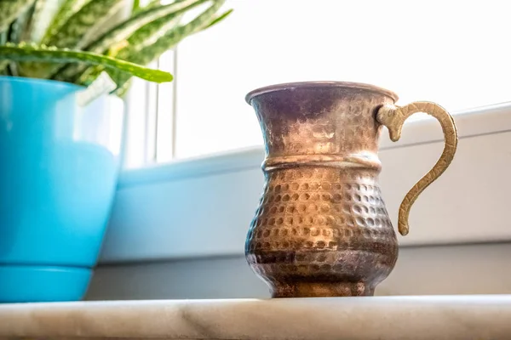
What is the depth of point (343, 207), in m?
0.422
